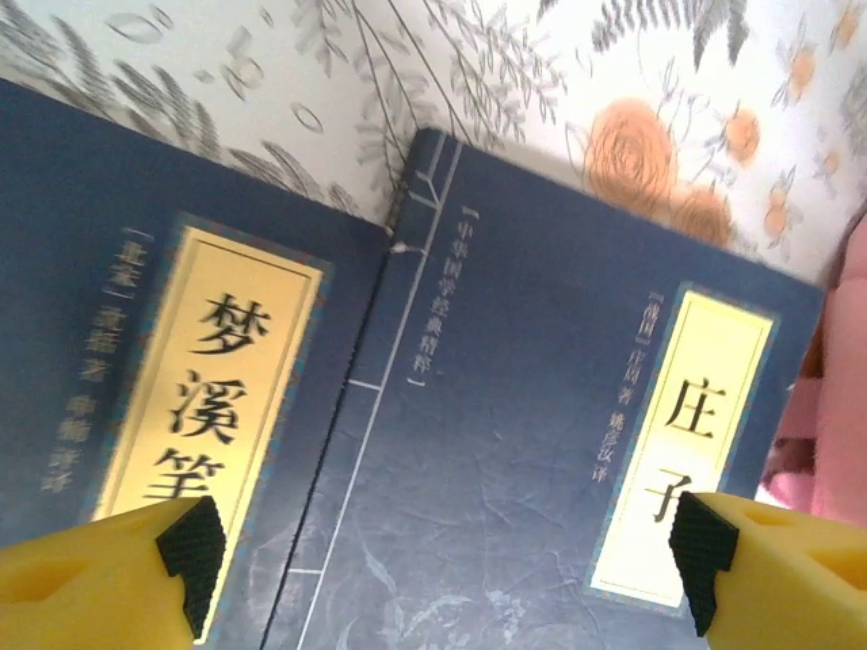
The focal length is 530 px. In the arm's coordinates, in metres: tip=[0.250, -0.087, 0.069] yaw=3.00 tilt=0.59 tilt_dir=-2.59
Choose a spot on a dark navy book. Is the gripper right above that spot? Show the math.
Dark navy book: at (571, 364)
Where the gripper would land: (367, 449)
Error right in the picture ≈ 0.057 m
Error up in the picture ≈ 0.018 m
Picture right, in the arm's axes = (cos(yaw), sin(yaw)) = (cos(3.00), sin(3.00)) = (-0.990, 0.141)
Picture up, in the arm's axes = (-sin(yaw), cos(yaw)) = (-0.141, -0.990)
Move = error right · picture right + error up · picture up = 0.057 · (-0.990, 0.141) + 0.018 · (-0.141, -0.990) = (-0.059, -0.010) m
Target = tip + move = (0.250, -0.087) + (-0.059, -0.010) = (0.191, -0.097) m
Distance to move = √((-0.059)² + (-0.010)²) = 0.060 m
Lined up (within 0.02 m)? 0.060 ≥ 0.02, so no
